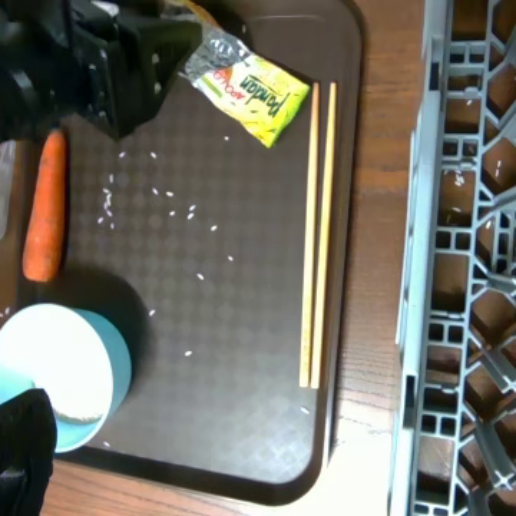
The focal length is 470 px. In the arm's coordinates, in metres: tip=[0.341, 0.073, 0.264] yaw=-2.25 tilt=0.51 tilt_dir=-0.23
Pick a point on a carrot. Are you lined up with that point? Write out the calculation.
Carrot: pixel (42, 251)
Spot straight below the gripper: (381, 311)
Error right in the image ≈ -0.289 m
Error up in the image ≈ 0.044 m
Image right, in the arm's axes = (cos(yaw), sin(yaw)) = (cos(-2.25), sin(-2.25)) = (-0.628, -0.778)
Image up, in the arm's axes = (-sin(yaw), cos(yaw)) = (0.778, -0.628)
Move = error right × image right + error up × image up = -0.289 × (-0.628, -0.778) + 0.044 × (0.778, -0.628) = (0.216, 0.197) m
Target = tip + move = (0.341, 0.073) + (0.216, 0.197) = (0.557, 0.270) m
Length of the move = √(0.216² + 0.197²) = 0.292 m
Lined up (within 0.02 m)? 0.292 ≥ 0.02, so no
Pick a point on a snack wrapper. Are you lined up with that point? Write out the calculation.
Snack wrapper: pixel (247, 85)
Spot straight below the gripper: (381, 311)
Error right in the image ≈ -0.105 m
Error up in the image ≈ 0.178 m
Image right, in the arm's axes = (cos(yaw), sin(yaw)) = (cos(-2.25), sin(-2.25)) = (-0.628, -0.778)
Image up, in the arm's axes = (-sin(yaw), cos(yaw)) = (0.778, -0.628)
Move = error right × image right + error up × image up = -0.105 × (-0.628, -0.778) + 0.178 × (0.778, -0.628) = (0.204, -0.030) m
Target = tip + move = (0.341, 0.073) + (0.204, -0.030) = (0.545, 0.043) m
Length of the move = √(0.204² + (-0.030)²) = 0.206 m
Lined up (within 0.02 m)? 0.206 ≥ 0.02, so no
